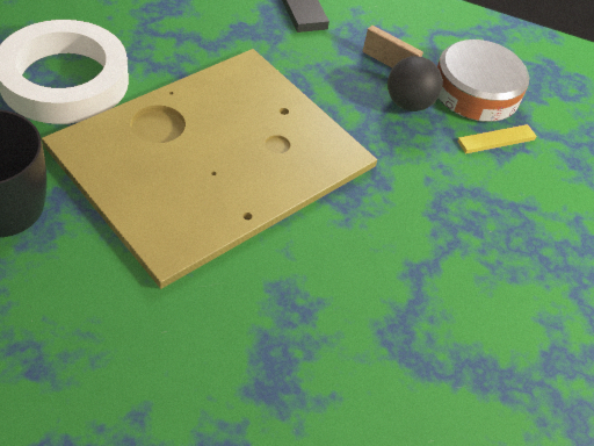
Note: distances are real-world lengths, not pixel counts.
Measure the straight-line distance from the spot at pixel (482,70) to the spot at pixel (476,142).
around 0.07 meters

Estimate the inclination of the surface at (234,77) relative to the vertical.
around 90°

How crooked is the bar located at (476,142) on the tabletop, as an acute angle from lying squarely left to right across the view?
around 20°

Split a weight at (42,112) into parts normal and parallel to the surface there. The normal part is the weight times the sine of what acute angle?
around 0°

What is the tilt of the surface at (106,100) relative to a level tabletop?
around 90°

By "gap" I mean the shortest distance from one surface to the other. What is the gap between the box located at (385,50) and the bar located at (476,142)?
around 0.09 meters

